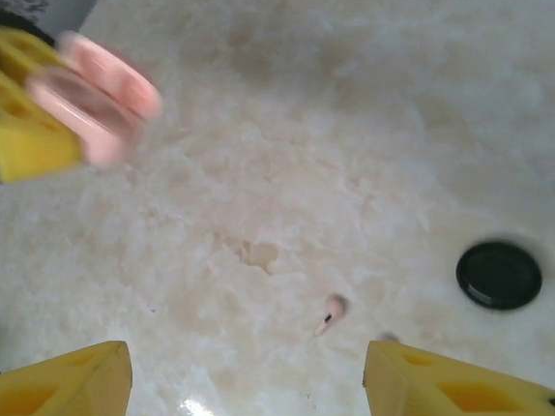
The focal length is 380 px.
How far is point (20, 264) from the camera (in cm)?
51.6
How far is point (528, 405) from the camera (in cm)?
6.2
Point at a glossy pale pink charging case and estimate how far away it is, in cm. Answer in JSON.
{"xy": [101, 98], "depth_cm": 16.8}
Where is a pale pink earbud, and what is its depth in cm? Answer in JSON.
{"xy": [336, 304], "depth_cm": 30.7}
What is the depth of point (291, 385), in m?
0.306
